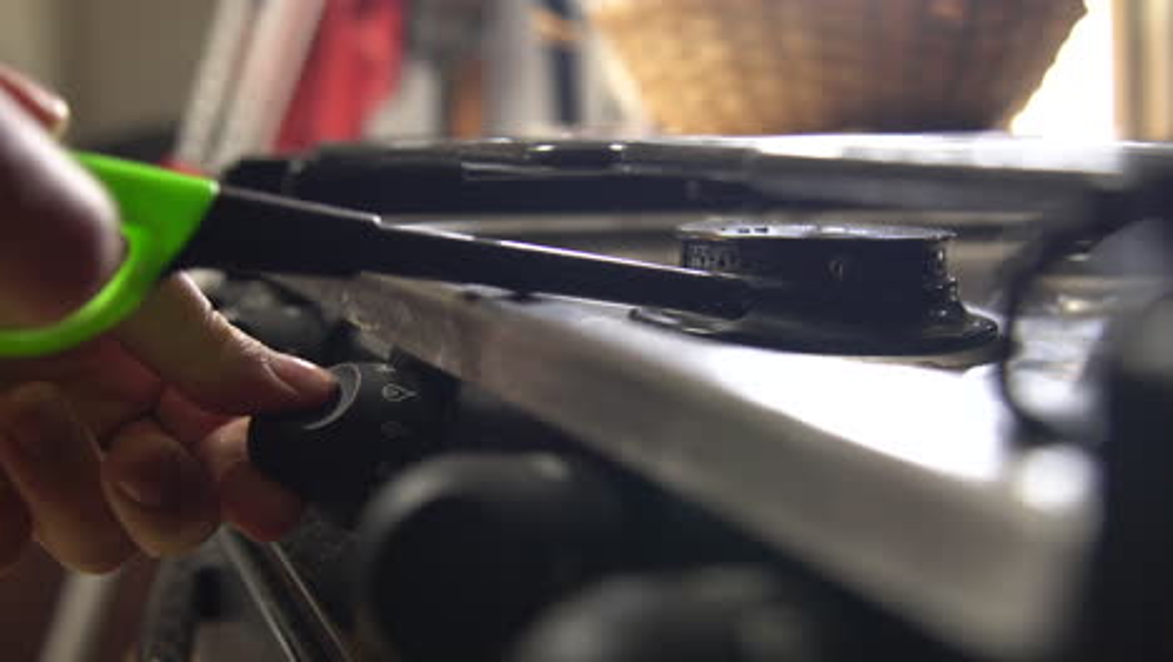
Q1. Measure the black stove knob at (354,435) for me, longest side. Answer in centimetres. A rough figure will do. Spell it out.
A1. four centimetres

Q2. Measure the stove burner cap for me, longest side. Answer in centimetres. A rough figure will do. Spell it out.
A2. seven centimetres

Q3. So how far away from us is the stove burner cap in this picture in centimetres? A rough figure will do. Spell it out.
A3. forty centimetres

